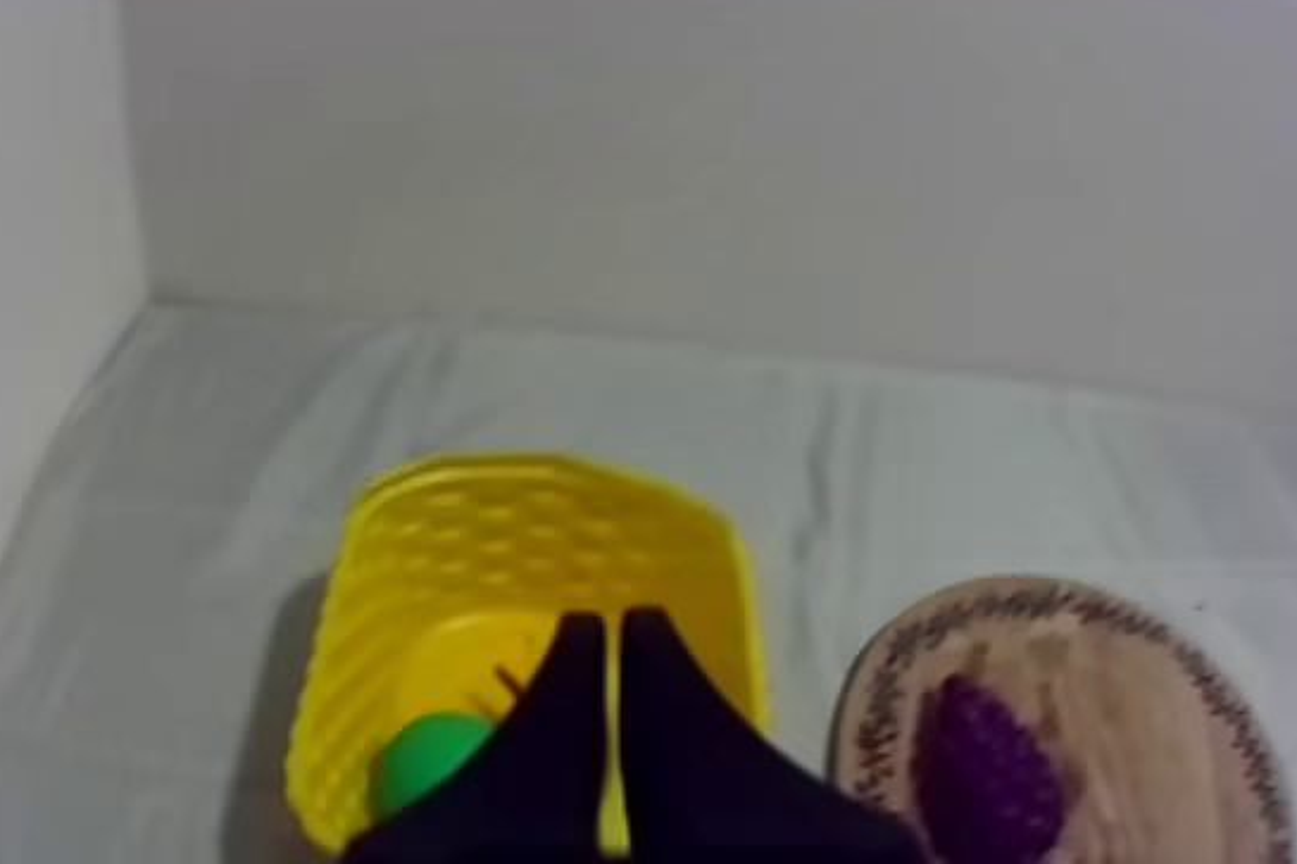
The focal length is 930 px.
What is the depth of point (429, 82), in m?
0.630
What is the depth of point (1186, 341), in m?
0.724
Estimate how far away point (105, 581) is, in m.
0.515
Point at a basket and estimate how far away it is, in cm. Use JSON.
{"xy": [505, 553], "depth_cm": 50.6}
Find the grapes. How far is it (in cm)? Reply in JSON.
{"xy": [991, 765], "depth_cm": 42.2}
